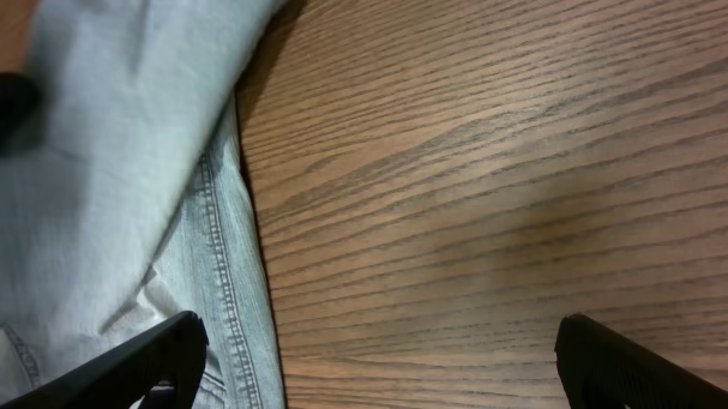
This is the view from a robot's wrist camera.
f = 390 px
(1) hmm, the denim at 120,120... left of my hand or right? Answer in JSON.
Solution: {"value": "left"}
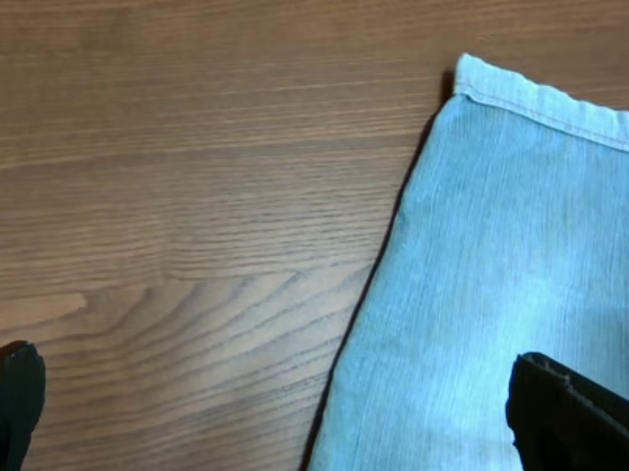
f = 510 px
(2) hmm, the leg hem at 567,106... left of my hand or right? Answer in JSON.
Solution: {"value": "right"}
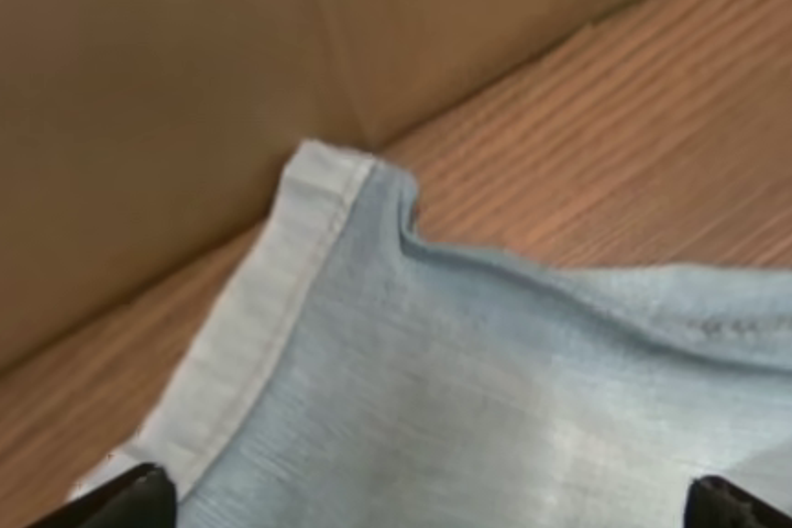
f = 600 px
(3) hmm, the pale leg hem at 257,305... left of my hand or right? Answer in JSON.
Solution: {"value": "left"}
